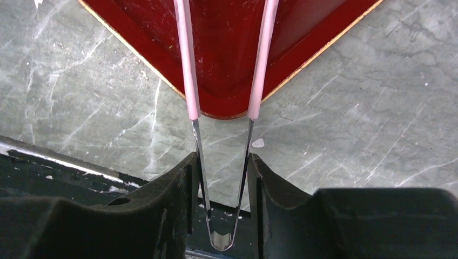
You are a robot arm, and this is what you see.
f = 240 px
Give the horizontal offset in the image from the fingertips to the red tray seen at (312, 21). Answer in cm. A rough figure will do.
6 cm right

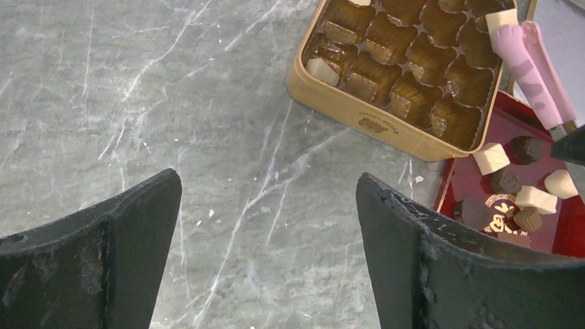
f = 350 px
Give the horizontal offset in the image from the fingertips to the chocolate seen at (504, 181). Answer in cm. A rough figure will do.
23 cm right

